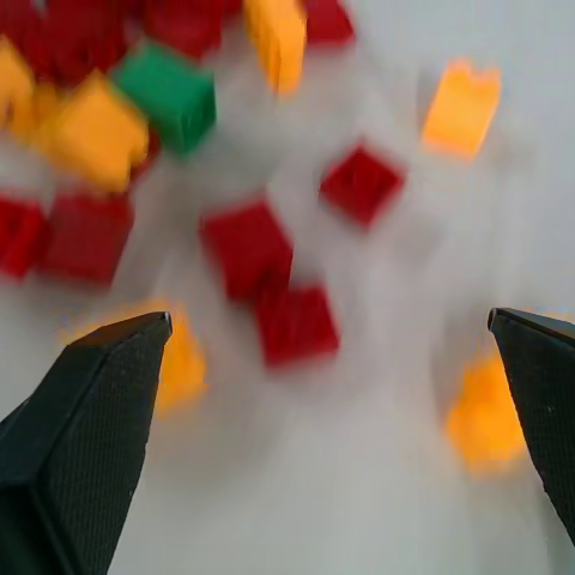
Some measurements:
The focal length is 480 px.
estimated width of the green block @ (171, 92) (cm):
3.1
